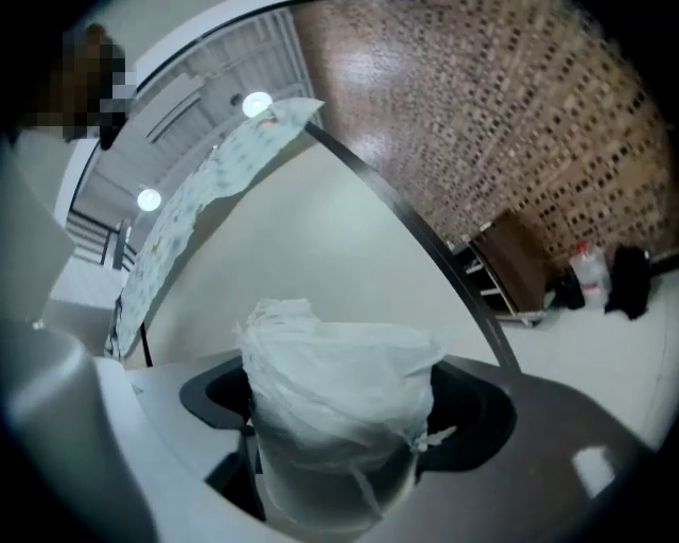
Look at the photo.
Compute the depth of point (294, 234) in camera coordinates. (Unit: inches) Format: JSON
Answer: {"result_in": 9.4}
nearer the camera? point (396, 196) or point (326, 141)
Format: JSON
Answer: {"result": "point (396, 196)"}
How far away does the crinkled white roll sit from the point where this was shot? (Unit: inches) Format: JSON
Answer: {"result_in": 1.7}
